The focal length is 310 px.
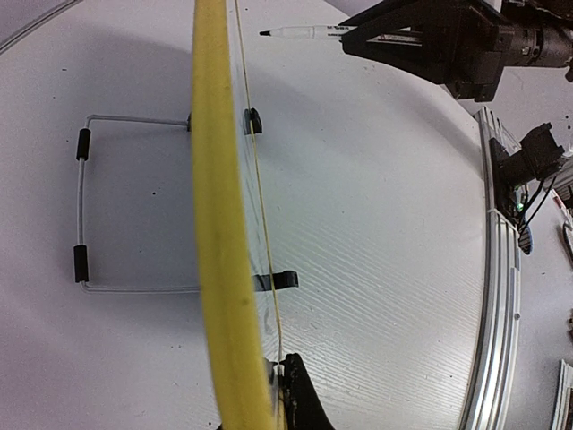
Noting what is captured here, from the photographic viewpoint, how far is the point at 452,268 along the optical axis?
1.147ft

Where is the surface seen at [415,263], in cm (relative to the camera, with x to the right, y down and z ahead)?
(15.9, 6.3, 32.5)

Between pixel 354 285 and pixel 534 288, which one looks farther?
pixel 534 288

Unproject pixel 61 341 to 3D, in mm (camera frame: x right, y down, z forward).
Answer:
(-159, 97, 170)

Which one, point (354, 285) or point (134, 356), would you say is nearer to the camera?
point (134, 356)

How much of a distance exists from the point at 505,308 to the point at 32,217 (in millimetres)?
581

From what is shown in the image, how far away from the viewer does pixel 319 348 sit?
0.24 metres

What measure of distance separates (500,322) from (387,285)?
226 mm

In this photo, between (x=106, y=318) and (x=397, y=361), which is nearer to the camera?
(x=106, y=318)

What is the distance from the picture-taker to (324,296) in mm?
266

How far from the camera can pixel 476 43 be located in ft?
0.47

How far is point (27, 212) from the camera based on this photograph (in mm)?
191

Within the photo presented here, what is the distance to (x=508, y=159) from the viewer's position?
0.47 metres

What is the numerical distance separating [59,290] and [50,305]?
1.4cm

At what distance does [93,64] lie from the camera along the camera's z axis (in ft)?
0.86

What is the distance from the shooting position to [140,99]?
26.9cm

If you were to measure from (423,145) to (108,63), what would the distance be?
0.44 meters
